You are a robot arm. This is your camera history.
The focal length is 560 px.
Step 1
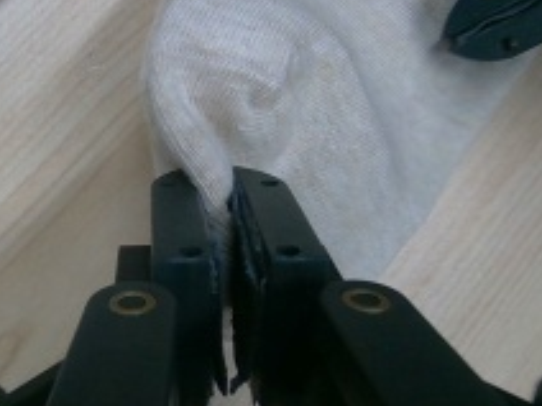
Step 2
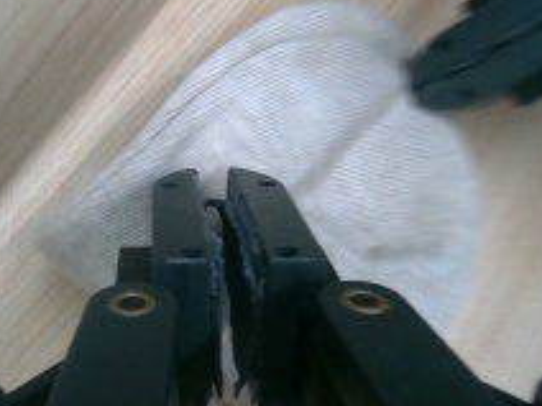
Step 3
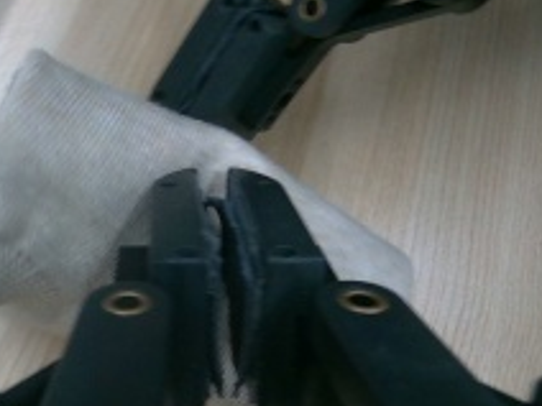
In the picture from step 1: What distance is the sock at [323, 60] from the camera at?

0.119 meters

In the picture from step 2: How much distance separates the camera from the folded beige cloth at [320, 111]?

0.130 meters

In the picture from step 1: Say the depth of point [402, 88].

0.137 meters

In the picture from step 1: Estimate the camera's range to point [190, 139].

0.101 meters

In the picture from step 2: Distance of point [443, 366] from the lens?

0.064 meters

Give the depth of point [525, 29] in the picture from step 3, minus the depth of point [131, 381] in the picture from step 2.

0.135 meters

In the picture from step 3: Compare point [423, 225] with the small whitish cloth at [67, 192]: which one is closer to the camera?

The small whitish cloth at [67, 192]

